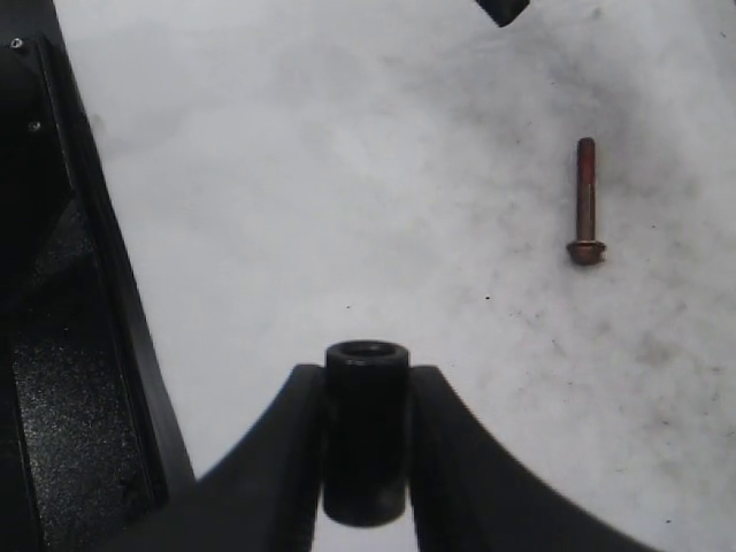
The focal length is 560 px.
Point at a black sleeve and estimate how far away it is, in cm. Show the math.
Pixel: (366, 431)
Opposite edges: (366, 527), (368, 341)
Span in pixels = √((368 - 366)² + (527 - 341)²) = 186 px
Actual span ≈ 3.5 cm
Distance = focal length · actual span / span in pixels = 560 · 3.5 / 186 = 10.5 cm
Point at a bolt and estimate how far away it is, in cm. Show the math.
Pixel: (585, 201)
Opposite edges: (586, 137), (586, 266)
Span in pixels = 266 - 137 = 129 px
Actual span ≈ 7.9 cm
Distance = focal length · actual span / span in pixels = 560 · 7.9 / 129 = 34.3 cm
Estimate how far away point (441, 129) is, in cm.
35.6
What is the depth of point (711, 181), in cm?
32.7
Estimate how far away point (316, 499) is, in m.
0.106
